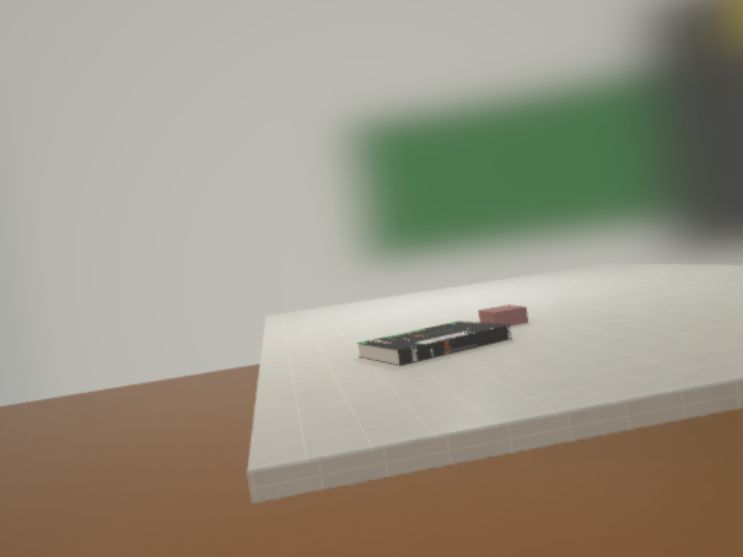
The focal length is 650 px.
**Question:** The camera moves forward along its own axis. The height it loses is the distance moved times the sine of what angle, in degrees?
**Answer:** 3 deg

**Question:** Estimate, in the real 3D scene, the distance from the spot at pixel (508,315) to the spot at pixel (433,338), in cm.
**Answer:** 22.5 cm

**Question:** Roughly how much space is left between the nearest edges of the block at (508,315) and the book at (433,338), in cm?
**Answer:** 5.6 cm

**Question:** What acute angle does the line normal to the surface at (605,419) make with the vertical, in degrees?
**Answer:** 90 deg

